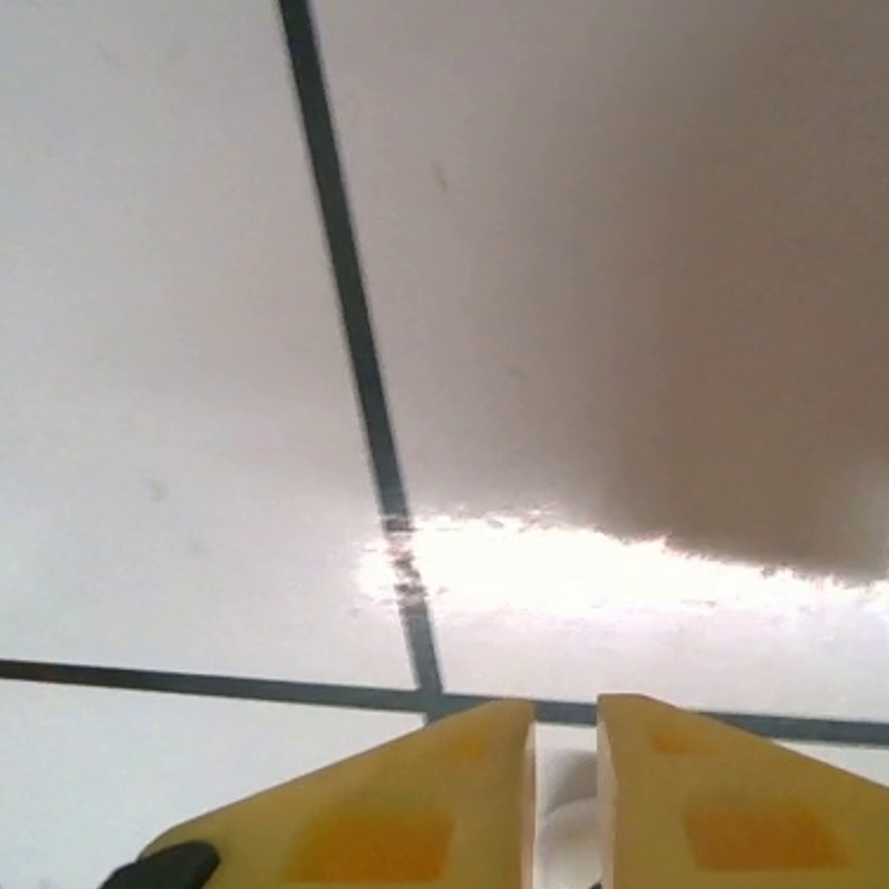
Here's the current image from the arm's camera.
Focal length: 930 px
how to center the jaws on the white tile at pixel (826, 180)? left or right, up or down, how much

Right 0.025 m / up 0.051 m.

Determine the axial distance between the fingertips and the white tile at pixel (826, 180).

Approx. 0.023 m.

